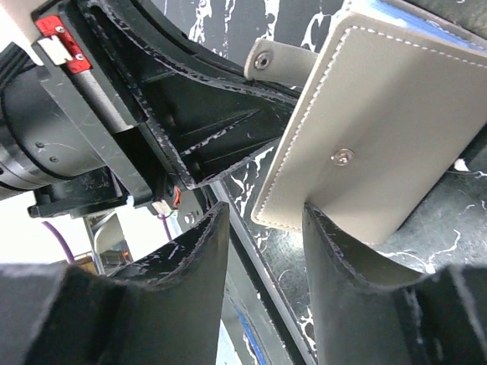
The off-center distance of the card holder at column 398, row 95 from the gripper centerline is 5 centimeters right.
